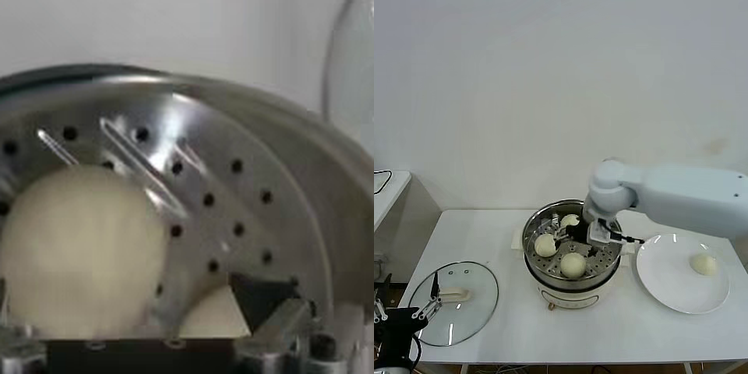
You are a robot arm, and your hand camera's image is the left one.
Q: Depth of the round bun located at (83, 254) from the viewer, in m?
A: 0.222
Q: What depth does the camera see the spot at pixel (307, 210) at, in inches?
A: 12.2
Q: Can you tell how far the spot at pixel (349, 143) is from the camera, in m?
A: 0.223
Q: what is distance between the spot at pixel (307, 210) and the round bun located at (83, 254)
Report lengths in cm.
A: 13.8
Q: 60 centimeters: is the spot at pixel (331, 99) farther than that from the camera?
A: No
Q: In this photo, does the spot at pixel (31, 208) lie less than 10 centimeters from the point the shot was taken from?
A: No
